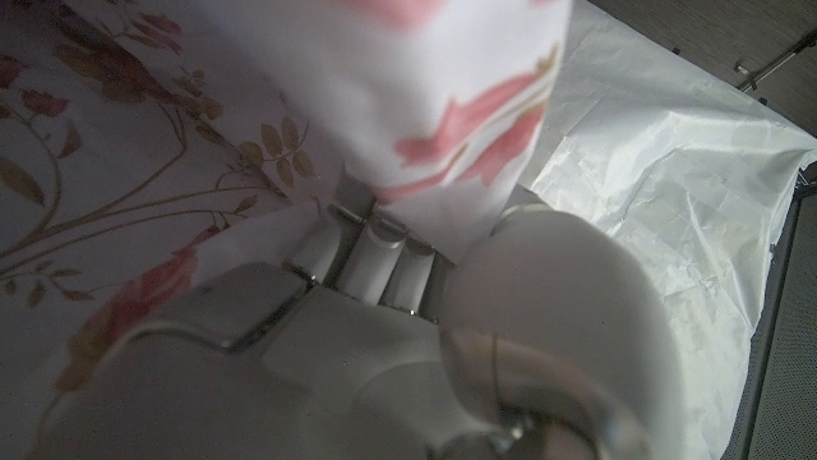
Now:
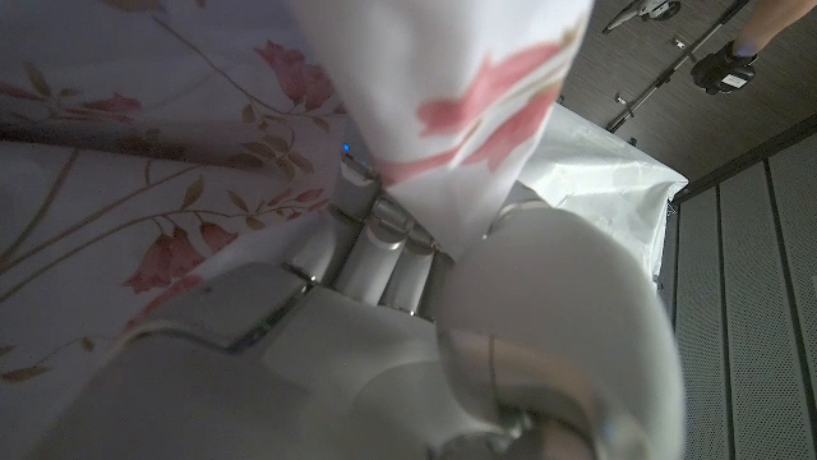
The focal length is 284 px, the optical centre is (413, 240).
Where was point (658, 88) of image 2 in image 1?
[796, 55]
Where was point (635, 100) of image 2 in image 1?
[761, 69]
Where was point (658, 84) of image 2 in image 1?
[797, 50]
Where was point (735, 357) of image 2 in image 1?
out of view
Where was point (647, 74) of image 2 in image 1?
[785, 37]
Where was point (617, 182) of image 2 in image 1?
[736, 141]
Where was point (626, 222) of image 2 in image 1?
[743, 184]
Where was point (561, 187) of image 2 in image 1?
[670, 138]
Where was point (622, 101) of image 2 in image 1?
[743, 71]
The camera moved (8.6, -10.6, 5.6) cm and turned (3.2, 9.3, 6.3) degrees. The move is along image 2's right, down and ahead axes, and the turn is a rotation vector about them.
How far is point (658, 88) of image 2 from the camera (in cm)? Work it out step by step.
Match in image 1: (796, 55)
Lens distortion: small, but non-square pixels can throw off triangulation
Depth by eye ~ 142.9 cm
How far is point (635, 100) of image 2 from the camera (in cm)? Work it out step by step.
Match in image 1: (761, 69)
Lens distortion: small, but non-square pixels can throw off triangulation
Depth by eye ~ 151.4 cm
